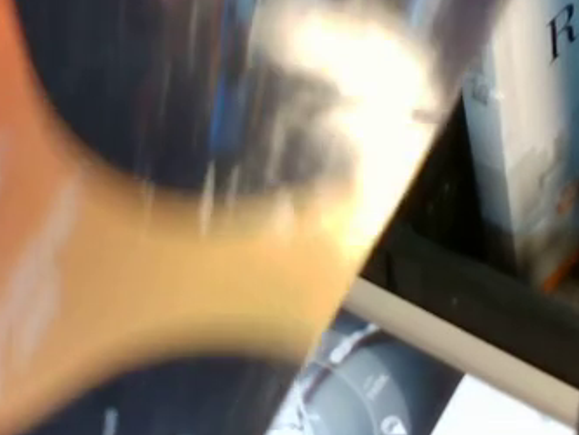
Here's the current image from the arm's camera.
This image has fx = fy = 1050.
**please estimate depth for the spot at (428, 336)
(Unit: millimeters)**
308 millimeters.

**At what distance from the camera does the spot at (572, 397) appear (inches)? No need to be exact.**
12 inches.

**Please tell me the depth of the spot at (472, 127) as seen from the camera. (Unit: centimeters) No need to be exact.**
31 centimeters.

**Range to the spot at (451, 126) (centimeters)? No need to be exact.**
32 centimeters.

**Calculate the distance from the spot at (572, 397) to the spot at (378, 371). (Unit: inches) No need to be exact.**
2 inches.

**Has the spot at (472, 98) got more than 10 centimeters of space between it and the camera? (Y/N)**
Y.

